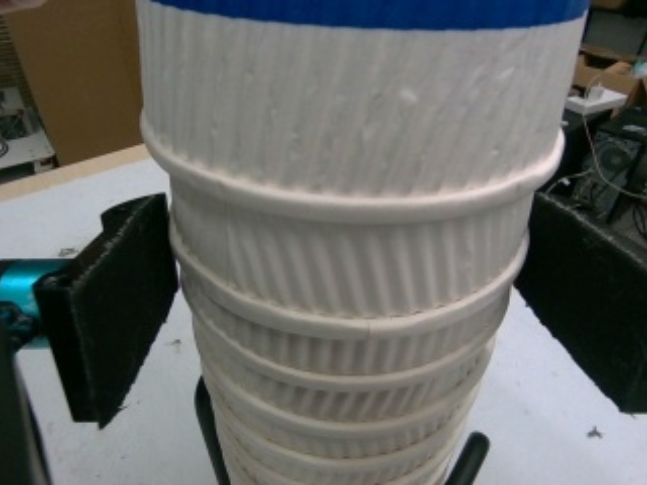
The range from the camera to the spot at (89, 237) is 0.42 m.
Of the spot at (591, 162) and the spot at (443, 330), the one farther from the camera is the spot at (591, 162).
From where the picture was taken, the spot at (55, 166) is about 1.71 m away.
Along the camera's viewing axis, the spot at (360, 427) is 0.08 m out.
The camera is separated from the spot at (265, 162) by 0.05 m.
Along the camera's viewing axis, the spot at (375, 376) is 0.07 m out.
